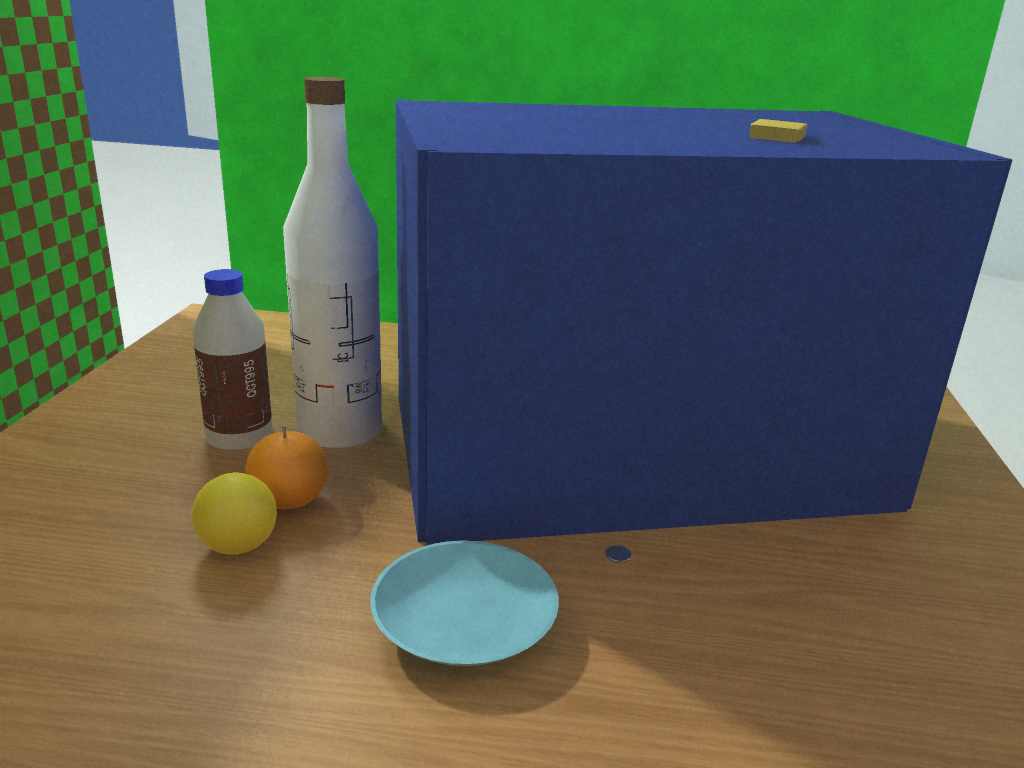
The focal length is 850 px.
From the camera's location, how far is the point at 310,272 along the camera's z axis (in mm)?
673

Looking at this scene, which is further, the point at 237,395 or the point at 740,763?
the point at 237,395

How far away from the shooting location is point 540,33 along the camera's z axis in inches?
38.71

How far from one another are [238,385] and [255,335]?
44 mm

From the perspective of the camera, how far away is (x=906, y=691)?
50.7cm

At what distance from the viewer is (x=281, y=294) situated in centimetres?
117.1

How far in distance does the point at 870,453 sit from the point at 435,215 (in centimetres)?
38.6

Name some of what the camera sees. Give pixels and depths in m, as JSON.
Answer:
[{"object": "plug", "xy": [778, 130], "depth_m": 0.598}, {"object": "bowl", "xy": [464, 602], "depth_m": 0.555}]

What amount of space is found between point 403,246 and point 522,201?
0.175 metres

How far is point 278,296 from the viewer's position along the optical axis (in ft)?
3.847

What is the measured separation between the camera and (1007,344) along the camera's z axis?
2806 mm

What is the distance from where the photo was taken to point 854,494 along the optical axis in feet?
2.199

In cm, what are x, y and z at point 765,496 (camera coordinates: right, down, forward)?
(19.6, 8.7, 65.5)

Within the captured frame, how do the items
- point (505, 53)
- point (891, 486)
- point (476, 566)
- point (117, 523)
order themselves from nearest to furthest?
point (476, 566), point (117, 523), point (891, 486), point (505, 53)

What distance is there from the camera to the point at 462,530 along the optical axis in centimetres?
61.8

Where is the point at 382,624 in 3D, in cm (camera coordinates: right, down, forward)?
(-7.8, 14.4, 50.8)

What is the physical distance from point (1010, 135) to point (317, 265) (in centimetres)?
350.5
